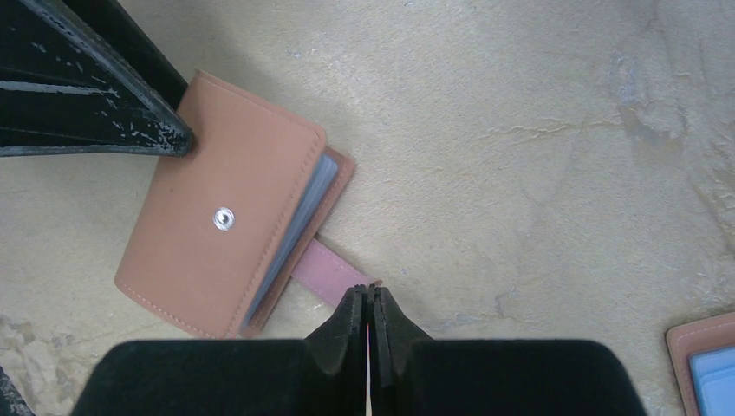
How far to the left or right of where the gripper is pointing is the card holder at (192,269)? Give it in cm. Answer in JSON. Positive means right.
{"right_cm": -7.7}
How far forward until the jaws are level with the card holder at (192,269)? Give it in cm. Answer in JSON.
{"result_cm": 1.2}
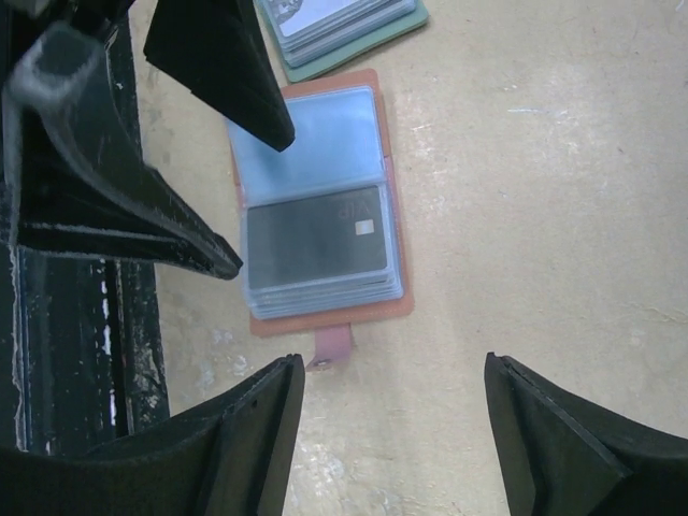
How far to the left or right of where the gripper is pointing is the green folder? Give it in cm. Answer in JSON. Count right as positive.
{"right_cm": 1.1}
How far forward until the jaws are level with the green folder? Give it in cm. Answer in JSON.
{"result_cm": 25.0}
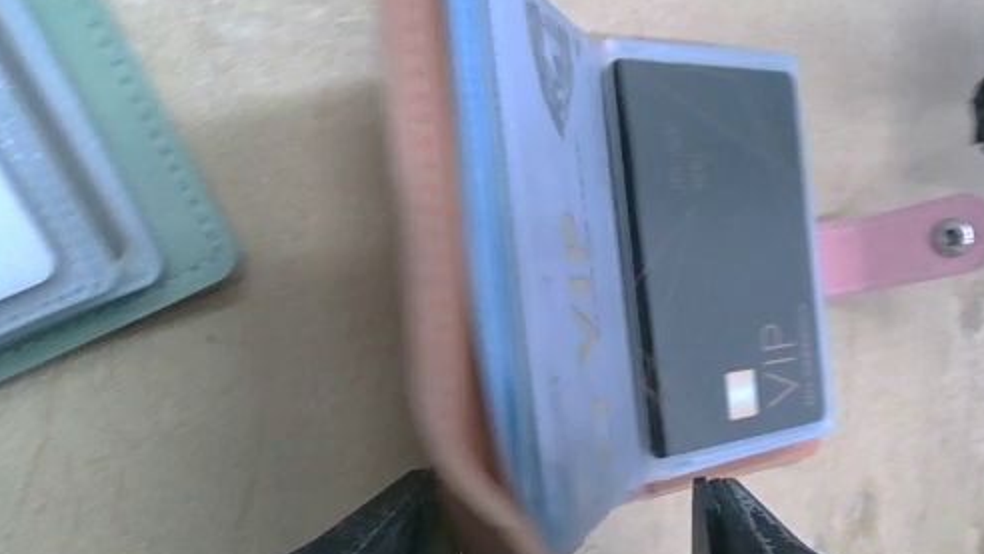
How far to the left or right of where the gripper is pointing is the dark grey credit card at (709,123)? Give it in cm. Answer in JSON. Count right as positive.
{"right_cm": 2.8}
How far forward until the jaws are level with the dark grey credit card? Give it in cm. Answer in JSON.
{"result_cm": 8.5}
